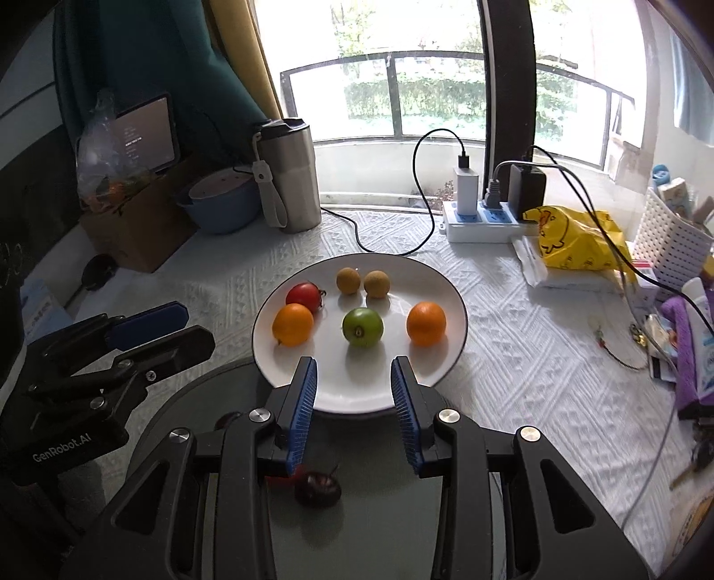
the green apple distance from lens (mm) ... 207
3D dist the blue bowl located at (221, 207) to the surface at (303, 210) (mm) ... 131
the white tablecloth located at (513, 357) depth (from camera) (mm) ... 200
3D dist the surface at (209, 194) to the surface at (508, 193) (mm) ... 496
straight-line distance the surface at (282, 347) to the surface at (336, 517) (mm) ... 146
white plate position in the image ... (366, 392)
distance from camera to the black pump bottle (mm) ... not found
